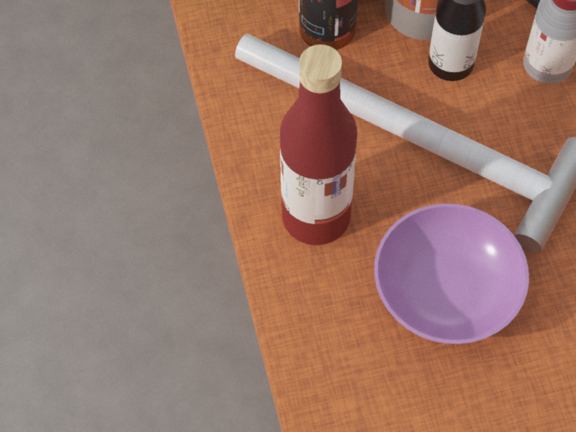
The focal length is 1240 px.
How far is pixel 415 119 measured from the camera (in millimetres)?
1096

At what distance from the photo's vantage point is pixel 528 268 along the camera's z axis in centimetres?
101.9

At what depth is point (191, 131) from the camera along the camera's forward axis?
198.1cm

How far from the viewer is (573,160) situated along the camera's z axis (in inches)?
42.30

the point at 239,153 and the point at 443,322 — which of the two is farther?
the point at 239,153

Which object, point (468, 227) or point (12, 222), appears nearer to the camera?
point (468, 227)

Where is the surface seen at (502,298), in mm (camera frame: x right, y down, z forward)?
(178, 68, 1030)

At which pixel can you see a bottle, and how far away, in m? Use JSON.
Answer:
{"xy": [317, 153], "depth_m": 0.938}

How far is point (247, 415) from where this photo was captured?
1.76 meters

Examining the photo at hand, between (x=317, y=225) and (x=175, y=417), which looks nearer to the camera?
(x=317, y=225)

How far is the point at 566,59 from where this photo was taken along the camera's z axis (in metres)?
1.11

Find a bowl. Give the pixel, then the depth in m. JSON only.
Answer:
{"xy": [451, 273], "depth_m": 1.050}

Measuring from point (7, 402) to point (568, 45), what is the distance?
1028mm

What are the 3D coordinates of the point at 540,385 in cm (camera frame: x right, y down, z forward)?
(20.5, 13.8, 100.7)

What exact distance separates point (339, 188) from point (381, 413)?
0.605ft

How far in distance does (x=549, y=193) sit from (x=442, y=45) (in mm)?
164

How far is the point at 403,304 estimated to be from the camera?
103.2 cm

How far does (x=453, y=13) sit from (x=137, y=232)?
3.062ft

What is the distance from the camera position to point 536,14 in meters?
1.09
